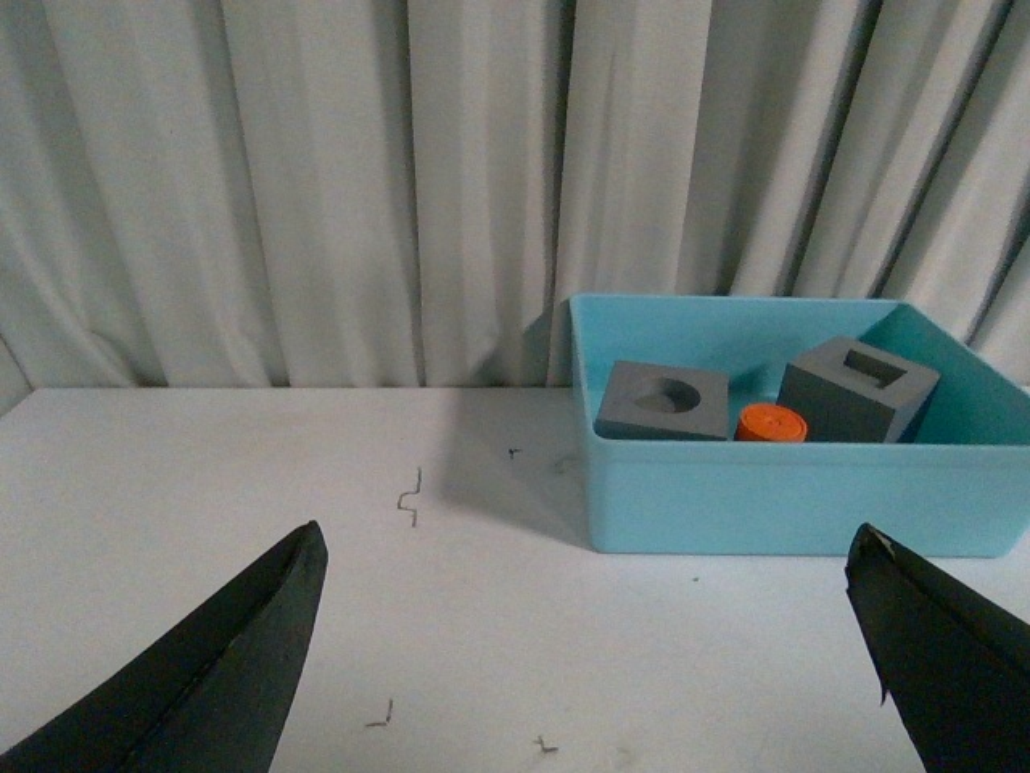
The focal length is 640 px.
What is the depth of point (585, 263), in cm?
56.7
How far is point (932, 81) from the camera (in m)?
0.493
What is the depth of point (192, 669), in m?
0.068
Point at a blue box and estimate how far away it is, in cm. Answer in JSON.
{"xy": [816, 506], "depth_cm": 42.5}
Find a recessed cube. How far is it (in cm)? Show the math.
Location: (652, 401)
Edges: (602, 400), (728, 400)
Span in pixels = 728 - 602 = 126 px
Physical span ≈ 9.2 cm
Distance from the camera = focal length * physical span / span in pixels = 640 * 9.2 / 126 = 46.7 cm
